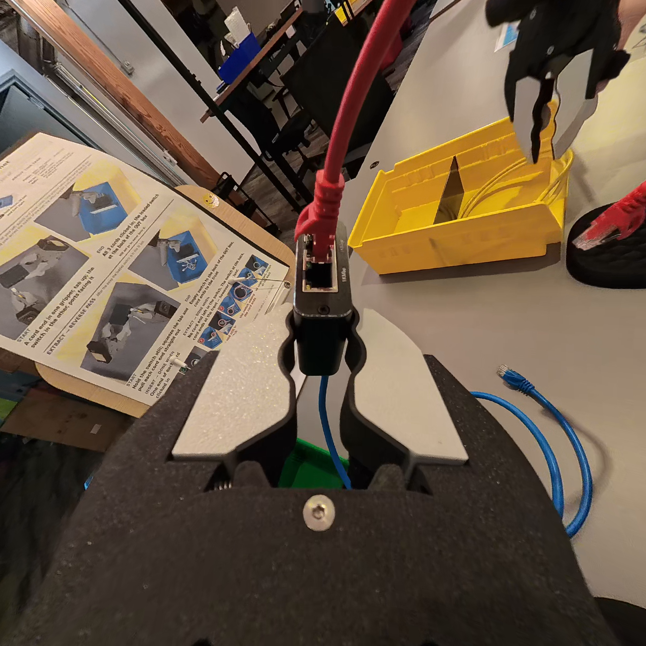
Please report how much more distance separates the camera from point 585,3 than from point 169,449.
18.8 cm.
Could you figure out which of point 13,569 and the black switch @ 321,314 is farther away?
Point 13,569.
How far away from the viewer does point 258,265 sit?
45.8 cm.
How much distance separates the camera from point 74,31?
199.2 cm.
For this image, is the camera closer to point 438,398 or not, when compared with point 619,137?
Yes.
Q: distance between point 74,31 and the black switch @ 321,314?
338.6 cm.
